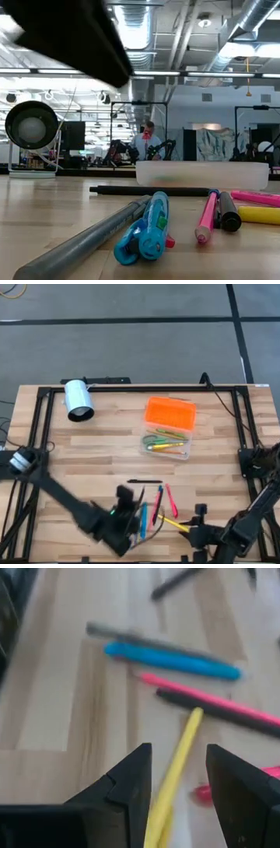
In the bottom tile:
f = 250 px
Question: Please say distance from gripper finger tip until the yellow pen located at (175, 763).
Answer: approx 8.4 centimetres

